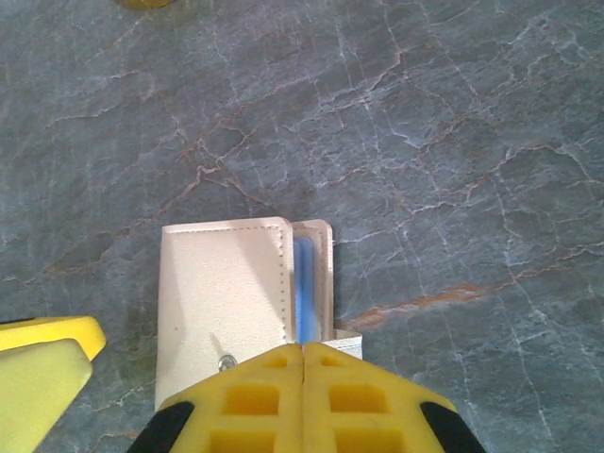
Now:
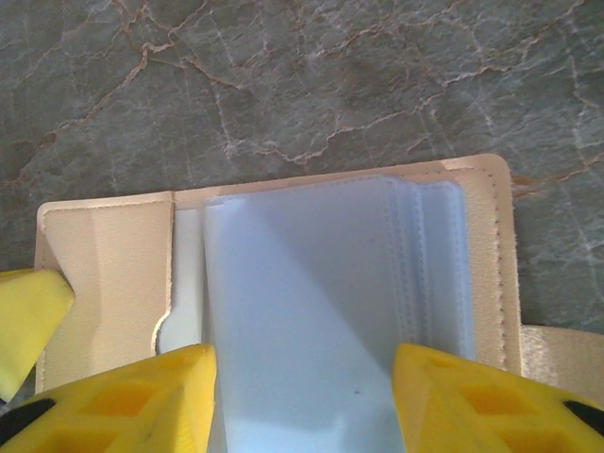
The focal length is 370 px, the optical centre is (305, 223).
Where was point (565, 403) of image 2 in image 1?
on the gripper
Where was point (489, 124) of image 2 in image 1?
[445, 244]
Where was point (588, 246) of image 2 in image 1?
[518, 341]
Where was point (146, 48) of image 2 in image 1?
[200, 170]
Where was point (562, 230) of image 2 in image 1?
[499, 327]
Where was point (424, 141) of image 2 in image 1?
[399, 253]
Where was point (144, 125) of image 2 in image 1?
hidden
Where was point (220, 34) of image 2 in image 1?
[253, 164]
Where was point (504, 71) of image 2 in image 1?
[454, 206]
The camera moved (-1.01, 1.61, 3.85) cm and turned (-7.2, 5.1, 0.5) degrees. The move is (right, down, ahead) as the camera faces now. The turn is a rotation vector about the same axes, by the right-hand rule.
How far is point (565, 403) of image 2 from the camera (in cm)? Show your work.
Same point in image 1: it moves with the camera, so can't triangulate
Depth ≈ 6.3 cm
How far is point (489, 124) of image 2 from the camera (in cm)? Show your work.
Same point in image 1: (445, 244)
Lens distortion: small
With the camera's turn undone = (445, 244) rotated by (7.2, -5.1, -0.5) degrees = (409, 196)
Parallax in x = 409 - 489 = -80 px
Pixels from centre = 409 - 305 = 104 px
Depth = (focal length * move right - pixels from centre * move ahead) / parallax = (370 * (-1.01) - 104 * 3.85) / (-80) = (-373.7 - 400.4) / (-80) = -774.1 / (-80) = 9.7 cm
